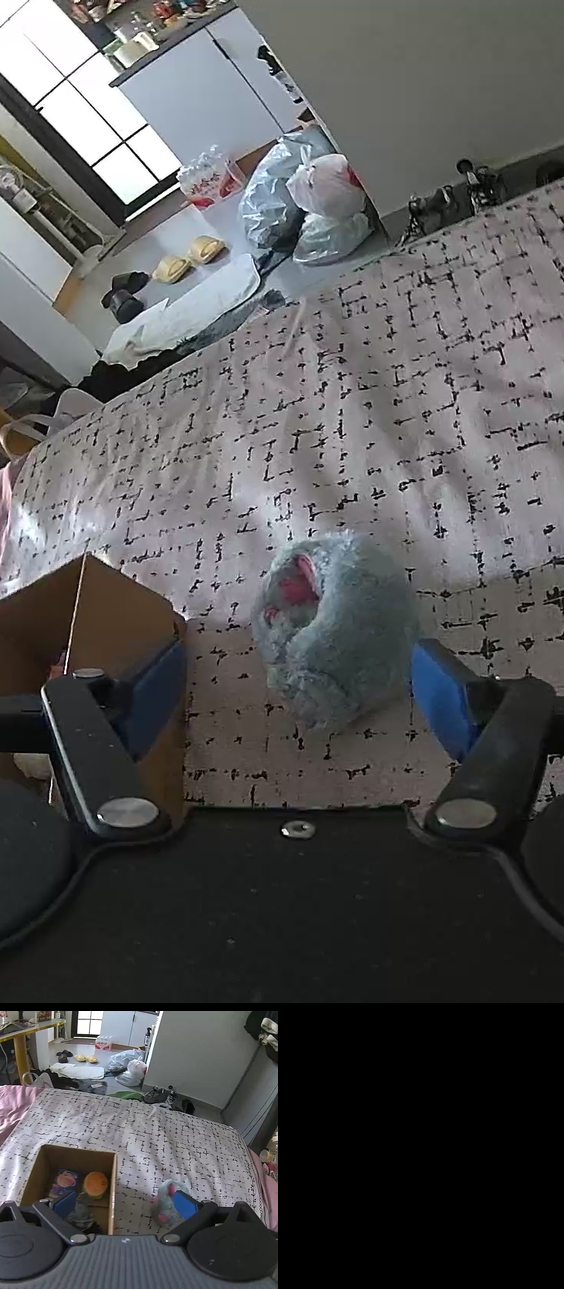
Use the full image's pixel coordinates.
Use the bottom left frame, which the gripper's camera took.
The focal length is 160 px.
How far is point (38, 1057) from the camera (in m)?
1.229
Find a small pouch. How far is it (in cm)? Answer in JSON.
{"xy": [64, 1183], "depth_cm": 30.6}
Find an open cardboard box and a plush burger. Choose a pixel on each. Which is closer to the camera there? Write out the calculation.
Open cardboard box: at (114, 1182), depth ~ 25.7 cm
Plush burger: at (95, 1185), depth ~ 30.9 cm
Depths: 25.7 < 30.9
Closer to the camera: open cardboard box
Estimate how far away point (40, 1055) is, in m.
1.251
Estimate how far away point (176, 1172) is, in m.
0.409
